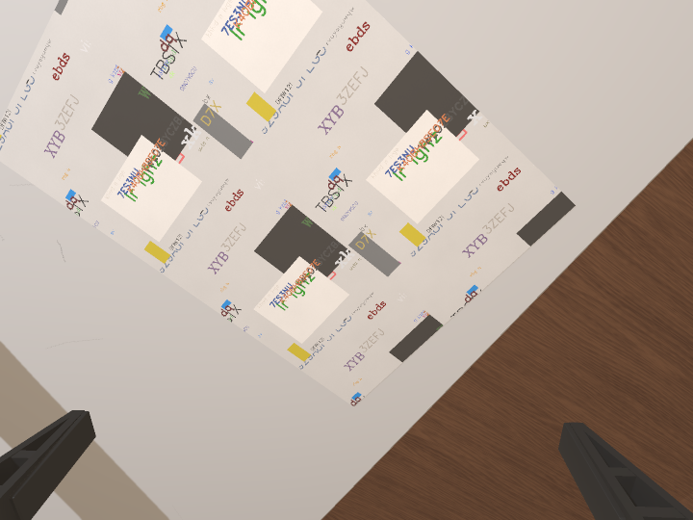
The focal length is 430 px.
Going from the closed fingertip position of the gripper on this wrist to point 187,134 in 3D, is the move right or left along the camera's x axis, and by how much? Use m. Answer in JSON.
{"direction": "left", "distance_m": 0.089}

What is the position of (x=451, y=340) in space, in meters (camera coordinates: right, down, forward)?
(0.075, 0.057, 0.306)

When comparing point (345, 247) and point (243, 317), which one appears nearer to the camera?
point (345, 247)

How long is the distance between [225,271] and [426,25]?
19.2 cm

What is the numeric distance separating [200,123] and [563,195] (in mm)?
222

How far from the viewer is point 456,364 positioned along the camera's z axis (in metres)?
0.314

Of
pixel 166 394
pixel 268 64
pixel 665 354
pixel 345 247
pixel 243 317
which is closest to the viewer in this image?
pixel 268 64

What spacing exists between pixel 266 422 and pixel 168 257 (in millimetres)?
151

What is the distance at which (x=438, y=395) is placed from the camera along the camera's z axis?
32.6 centimetres

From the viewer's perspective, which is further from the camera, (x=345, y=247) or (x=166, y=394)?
(x=166, y=394)

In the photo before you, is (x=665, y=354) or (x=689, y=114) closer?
(x=689, y=114)

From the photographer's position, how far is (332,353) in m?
0.315

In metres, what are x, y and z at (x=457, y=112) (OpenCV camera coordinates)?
(0.063, -0.084, 0.247)

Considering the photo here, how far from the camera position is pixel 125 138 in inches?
10.24

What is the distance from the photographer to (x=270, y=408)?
1.105 feet

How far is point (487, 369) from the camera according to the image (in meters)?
1.359

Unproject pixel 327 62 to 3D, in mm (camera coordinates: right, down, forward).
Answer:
(-10, -109, 240)

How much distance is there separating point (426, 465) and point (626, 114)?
152.1cm

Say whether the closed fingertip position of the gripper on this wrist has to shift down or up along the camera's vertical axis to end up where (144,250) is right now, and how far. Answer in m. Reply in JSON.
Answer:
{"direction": "up", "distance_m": 0.045}

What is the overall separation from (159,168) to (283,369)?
163 millimetres

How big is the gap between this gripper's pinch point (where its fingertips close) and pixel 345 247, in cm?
18.9

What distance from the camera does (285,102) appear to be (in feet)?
0.816

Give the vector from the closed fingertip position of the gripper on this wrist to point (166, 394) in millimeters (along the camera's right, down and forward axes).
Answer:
(-134, 65, 236)

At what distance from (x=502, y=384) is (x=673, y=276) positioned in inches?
22.42

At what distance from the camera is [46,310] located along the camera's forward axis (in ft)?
1.017

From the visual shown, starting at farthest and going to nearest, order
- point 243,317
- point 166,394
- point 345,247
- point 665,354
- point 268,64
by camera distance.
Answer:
point 665,354
point 166,394
point 243,317
point 345,247
point 268,64

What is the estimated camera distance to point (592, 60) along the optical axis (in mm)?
234
